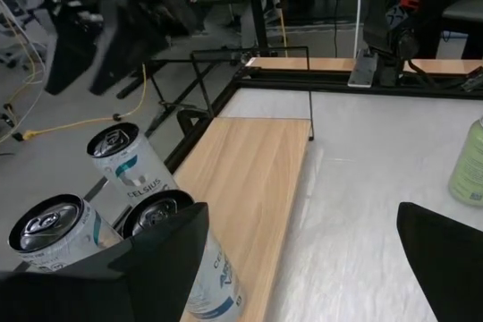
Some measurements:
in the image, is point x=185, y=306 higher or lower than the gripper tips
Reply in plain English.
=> Point x=185, y=306 is lower in the image.
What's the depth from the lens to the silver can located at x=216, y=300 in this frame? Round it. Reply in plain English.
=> Approximately 25 centimeters.
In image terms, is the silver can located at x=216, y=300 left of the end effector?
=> yep
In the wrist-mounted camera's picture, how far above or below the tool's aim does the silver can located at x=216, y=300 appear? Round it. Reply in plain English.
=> Offset is 14 centimeters down.
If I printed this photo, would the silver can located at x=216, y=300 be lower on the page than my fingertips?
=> Yep.
